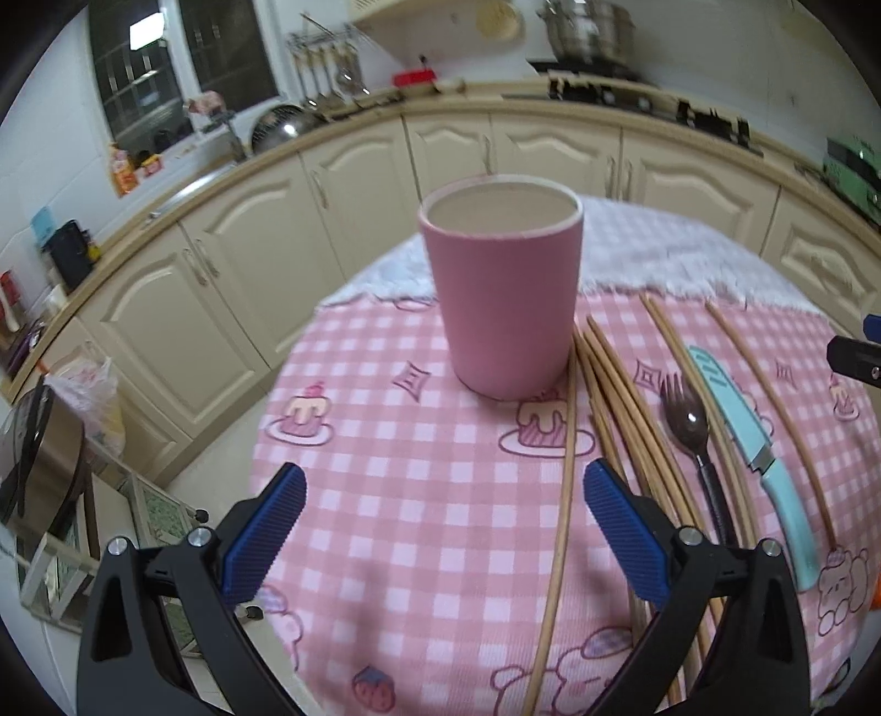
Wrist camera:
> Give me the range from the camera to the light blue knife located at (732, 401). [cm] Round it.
17
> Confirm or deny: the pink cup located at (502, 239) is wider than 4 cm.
yes
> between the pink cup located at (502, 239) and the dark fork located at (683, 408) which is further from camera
dark fork
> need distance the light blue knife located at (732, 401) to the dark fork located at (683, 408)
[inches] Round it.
2
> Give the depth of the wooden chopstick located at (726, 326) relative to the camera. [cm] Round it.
21
